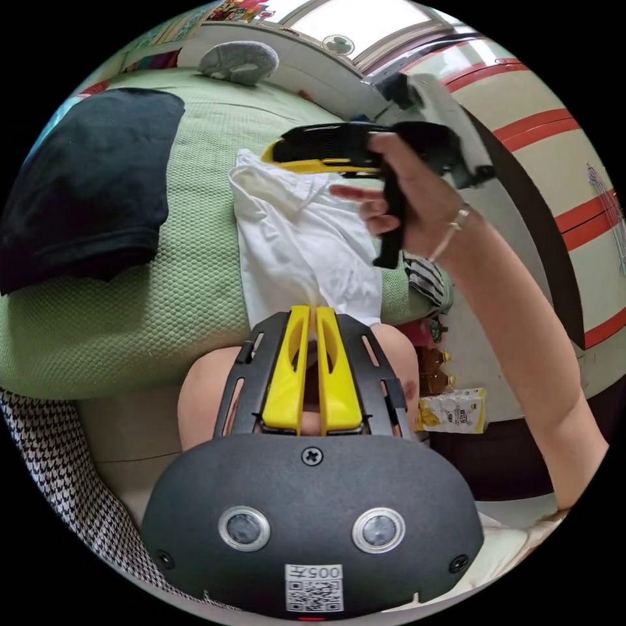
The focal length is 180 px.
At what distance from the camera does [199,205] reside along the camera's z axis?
0.660 ft

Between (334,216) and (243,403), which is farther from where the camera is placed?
(334,216)

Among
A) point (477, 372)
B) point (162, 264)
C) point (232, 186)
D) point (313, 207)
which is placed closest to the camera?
point (162, 264)

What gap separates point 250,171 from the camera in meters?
0.219

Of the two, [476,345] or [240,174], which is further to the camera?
[476,345]

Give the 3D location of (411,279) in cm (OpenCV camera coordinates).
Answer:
(26.2, -10.5, 46.2)

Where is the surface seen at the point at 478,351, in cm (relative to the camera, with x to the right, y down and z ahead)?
(105.2, 21.9, 89.4)

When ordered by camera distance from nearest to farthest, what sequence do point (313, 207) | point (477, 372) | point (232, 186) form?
point (232, 186), point (313, 207), point (477, 372)

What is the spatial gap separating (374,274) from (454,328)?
1.045 meters

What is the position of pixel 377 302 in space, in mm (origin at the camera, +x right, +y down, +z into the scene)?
(124, -29, 357)

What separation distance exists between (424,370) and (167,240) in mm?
1384

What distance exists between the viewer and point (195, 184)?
0.197 metres

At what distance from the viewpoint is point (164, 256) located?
0.556 feet

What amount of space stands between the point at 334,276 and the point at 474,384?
4.351 ft

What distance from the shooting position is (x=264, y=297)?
0.221m

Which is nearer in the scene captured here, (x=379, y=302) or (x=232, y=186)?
(x=232, y=186)

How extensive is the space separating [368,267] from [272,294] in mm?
216

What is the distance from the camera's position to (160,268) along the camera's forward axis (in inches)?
6.55

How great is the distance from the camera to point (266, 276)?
0.704ft

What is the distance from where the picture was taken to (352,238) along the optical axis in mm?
329

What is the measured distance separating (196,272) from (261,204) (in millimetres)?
136

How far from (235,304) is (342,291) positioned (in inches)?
6.45

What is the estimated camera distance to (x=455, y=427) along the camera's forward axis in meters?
0.910
